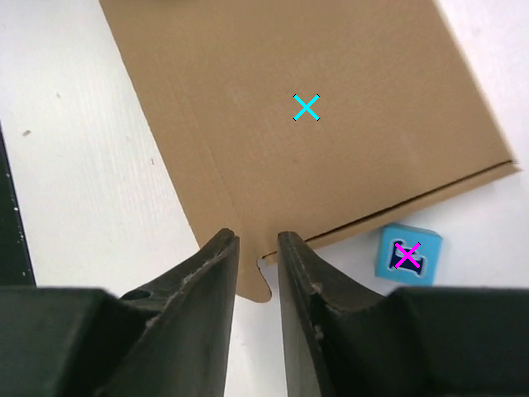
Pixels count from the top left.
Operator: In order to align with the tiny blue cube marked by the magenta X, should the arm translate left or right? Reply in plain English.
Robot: That's right.
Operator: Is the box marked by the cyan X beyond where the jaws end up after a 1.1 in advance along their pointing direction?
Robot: Yes
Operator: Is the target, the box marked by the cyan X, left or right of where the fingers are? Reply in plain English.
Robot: Hmm, right.
